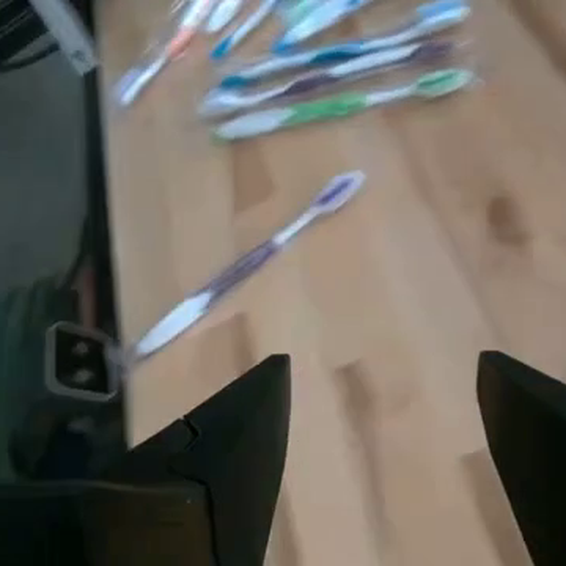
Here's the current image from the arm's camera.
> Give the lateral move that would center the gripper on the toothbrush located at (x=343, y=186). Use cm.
1.2 centimetres to the left
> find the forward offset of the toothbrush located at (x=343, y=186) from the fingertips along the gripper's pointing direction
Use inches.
about 8.5 inches
